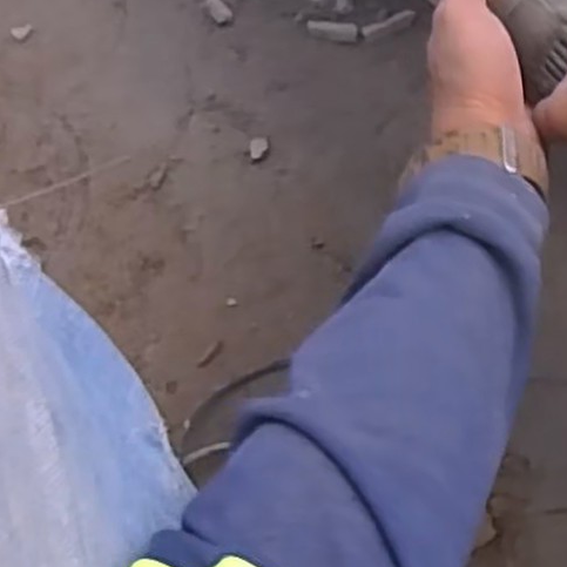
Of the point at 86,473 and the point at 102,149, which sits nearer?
the point at 86,473

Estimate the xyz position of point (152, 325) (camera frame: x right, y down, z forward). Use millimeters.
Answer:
(-97, 32, 719)

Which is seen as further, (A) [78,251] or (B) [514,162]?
(A) [78,251]

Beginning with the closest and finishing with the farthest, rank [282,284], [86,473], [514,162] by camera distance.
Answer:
[86,473] < [514,162] < [282,284]

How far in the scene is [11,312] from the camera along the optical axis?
0.27 meters

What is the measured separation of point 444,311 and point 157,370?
0.41m

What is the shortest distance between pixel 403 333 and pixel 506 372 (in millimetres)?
57

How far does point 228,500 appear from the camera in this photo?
0.30m

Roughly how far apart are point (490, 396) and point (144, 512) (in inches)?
5.19

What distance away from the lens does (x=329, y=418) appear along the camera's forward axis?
308mm

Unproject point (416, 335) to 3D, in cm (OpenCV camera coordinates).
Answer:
(4.8, 1.9, 33.0)

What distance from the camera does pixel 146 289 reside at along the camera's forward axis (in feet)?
2.38

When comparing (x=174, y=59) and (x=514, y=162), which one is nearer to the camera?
(x=514, y=162)

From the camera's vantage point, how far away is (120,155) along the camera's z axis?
0.75 meters

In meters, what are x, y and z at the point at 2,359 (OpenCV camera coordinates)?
(-0.073, 0.020, 0.259)

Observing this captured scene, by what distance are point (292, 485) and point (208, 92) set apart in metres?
0.50

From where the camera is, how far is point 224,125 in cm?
73.6

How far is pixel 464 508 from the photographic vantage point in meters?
0.32

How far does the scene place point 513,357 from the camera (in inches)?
14.35

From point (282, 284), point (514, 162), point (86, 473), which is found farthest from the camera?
point (282, 284)

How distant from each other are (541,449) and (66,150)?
43.6 centimetres

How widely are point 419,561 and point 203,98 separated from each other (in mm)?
521

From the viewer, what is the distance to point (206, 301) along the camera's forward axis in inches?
28.21
